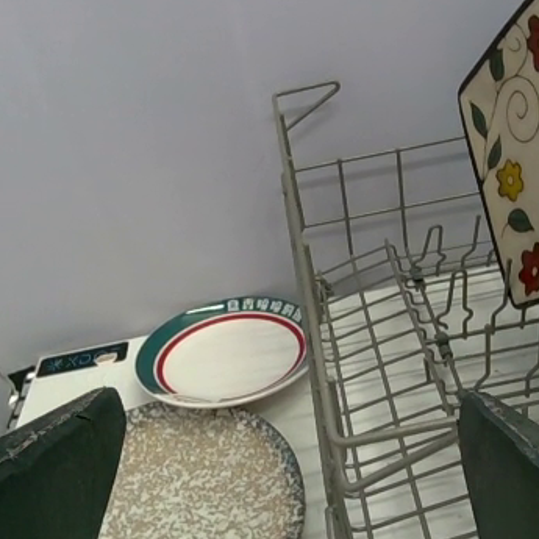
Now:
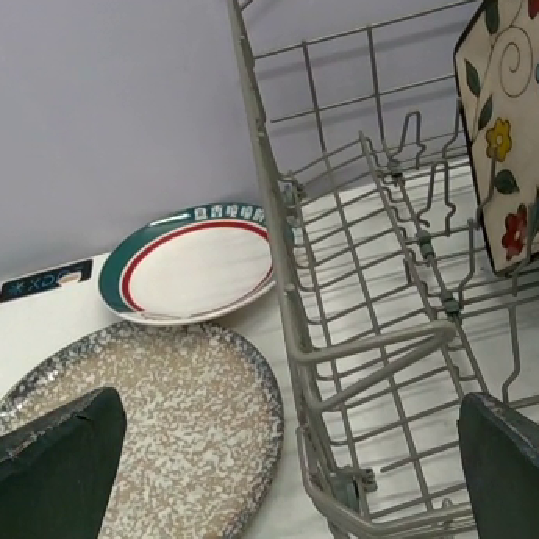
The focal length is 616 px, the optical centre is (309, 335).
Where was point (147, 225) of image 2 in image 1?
[183, 313]
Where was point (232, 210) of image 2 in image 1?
[262, 303]
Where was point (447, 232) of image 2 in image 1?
[464, 334]
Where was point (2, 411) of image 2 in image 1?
hidden
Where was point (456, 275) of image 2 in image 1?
[473, 375]
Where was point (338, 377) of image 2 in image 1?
[358, 466]
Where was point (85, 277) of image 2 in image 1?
[120, 358]
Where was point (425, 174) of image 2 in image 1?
[445, 280]
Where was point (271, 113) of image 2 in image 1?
[307, 218]
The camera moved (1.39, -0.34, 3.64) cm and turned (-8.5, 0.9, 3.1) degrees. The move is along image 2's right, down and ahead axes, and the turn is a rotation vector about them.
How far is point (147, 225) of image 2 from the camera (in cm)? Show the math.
Match in image 1: (183, 313)
Lens distortion: small
Without the rotation = (183, 313) rotated by (8.5, -0.9, -3.1) degrees = (167, 227)
Shift in x = 167 - 147 = 20 px
Pixels from centre = 167 - 309 = -142 px
Depth = (focal length · move right - pixels from centre · move ahead) / shift = (616 · 1.39 - (-142) · 3.64) / 20 = (856.24 - (-516.88)) / 20 = 1373.12 / 20 = 68.7 cm
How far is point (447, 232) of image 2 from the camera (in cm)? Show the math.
Match in image 1: (464, 334)
Lens distortion: small
Without the rotation = (464, 334) rotated by (8.5, -0.9, -3.1) degrees = (453, 234)
Shift in x = 453 - 447 = 6 px, too small to triangulate
Estimated depth ≈ 56.7 cm
